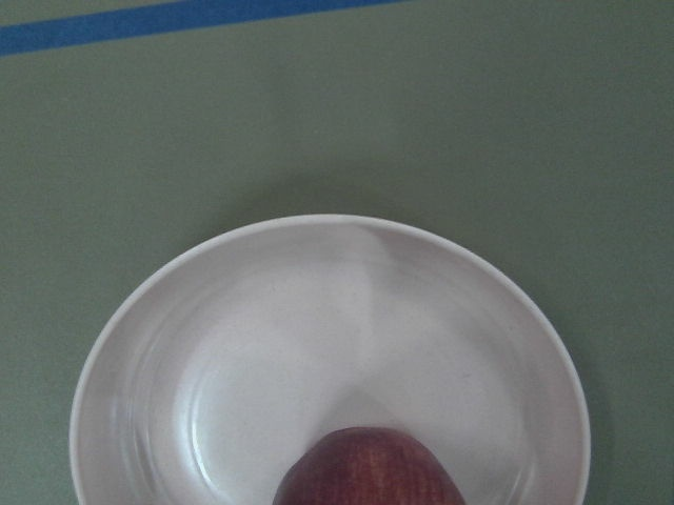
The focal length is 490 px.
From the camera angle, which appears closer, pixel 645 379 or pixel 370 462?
pixel 370 462

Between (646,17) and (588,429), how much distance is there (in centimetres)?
15.4

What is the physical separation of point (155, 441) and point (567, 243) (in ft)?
0.619

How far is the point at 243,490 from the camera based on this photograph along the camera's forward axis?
21.1cm

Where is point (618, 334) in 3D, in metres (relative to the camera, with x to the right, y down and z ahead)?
(0.118, 0.033, 0.205)

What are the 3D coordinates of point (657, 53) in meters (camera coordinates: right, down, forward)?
(0.119, -0.075, 0.180)

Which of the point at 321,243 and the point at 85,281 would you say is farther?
the point at 85,281

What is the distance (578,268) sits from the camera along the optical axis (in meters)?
0.199

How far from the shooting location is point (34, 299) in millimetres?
206

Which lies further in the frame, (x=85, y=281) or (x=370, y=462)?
(x=85, y=281)

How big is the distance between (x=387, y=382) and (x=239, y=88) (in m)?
0.131

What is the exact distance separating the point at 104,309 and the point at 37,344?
0.035 metres

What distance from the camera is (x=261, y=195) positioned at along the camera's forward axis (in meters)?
0.195

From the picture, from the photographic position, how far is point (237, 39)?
182 millimetres

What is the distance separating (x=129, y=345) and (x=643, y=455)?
22.6 cm

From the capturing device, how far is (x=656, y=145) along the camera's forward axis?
0.616ft

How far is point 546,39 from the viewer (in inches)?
7.09

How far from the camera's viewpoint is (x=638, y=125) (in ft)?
0.611

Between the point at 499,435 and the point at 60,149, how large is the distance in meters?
0.212

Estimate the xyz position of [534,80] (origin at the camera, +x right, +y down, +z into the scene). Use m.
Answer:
(0.074, -0.065, 0.183)

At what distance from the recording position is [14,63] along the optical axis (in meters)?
0.185
